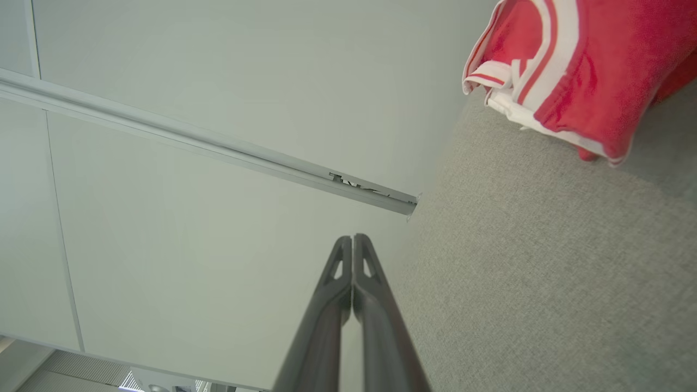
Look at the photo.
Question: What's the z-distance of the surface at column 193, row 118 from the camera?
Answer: 680 mm

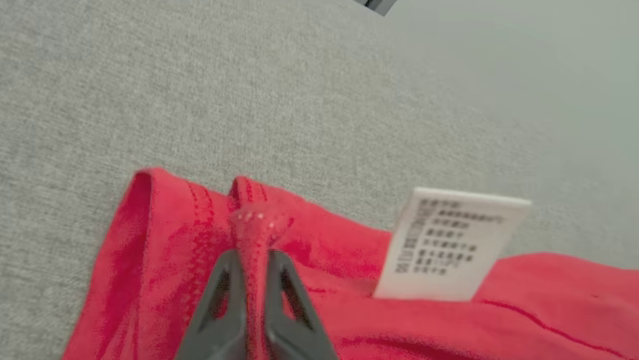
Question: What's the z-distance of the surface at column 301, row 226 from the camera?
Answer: 140 mm

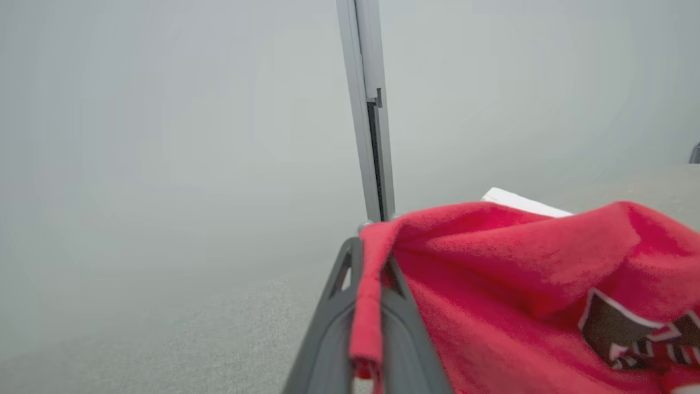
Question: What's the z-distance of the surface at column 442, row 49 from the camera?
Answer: 615 mm

